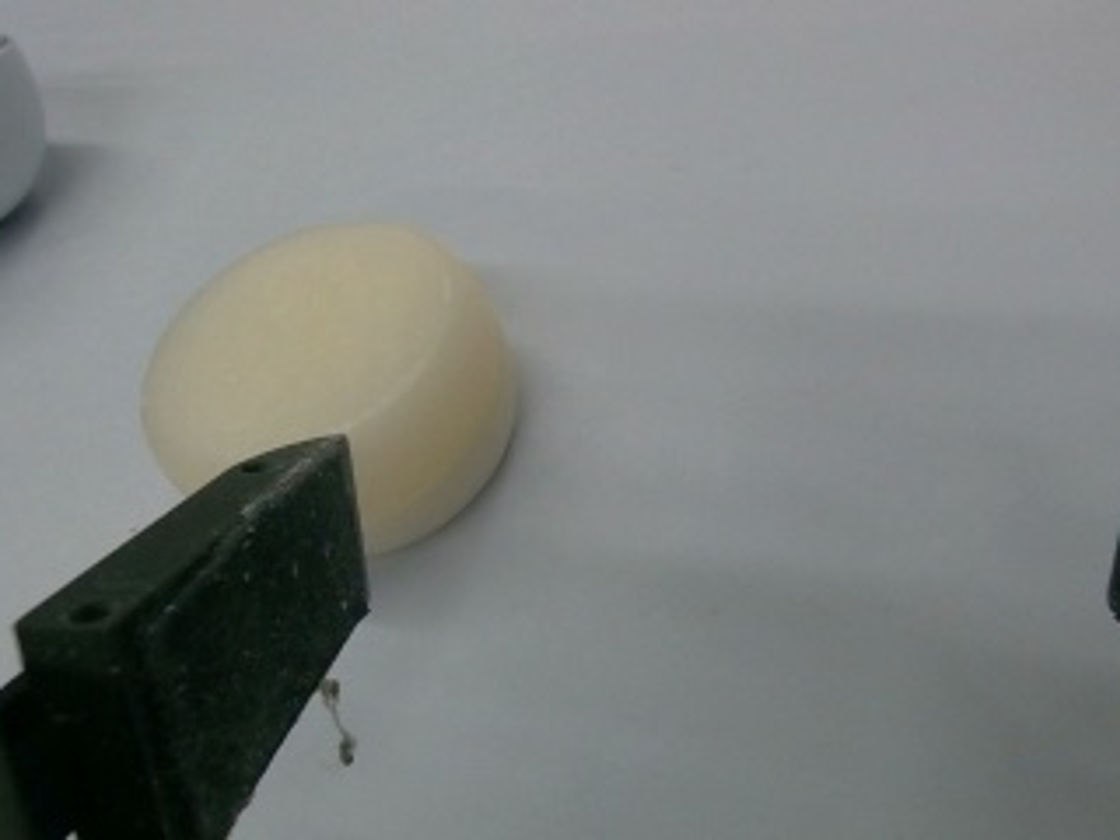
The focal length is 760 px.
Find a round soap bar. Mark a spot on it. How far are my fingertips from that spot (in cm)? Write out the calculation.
Where the fingertips would meet: pixel (734, 463), depth ≈ 11.2 cm
Round soap bar: pixel (337, 341), depth ≈ 13.5 cm
Ahead = object depth - fingertip depth = 13.5 - 11.2 = 2.3 cm
Right of the fingertips ≈ -6.9 cm
Down from the fingertips ≈ -2.0 cm
Straight-line distance = √(ahead² + right² + down²) = √(2.3² + (-6.9)² + (-2.0)²) = 7.5 cm
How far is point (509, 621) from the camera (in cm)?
13.7
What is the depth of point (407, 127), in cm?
22.6
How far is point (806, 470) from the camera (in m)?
0.143
